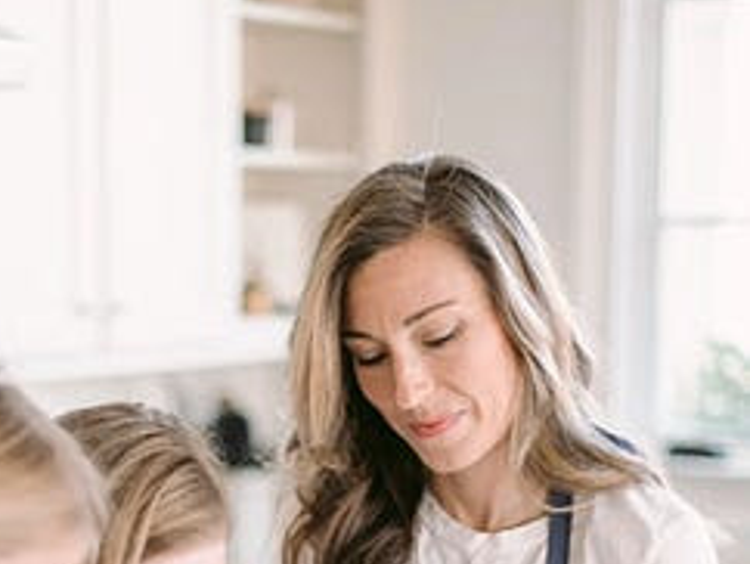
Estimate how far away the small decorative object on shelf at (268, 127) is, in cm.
376.0
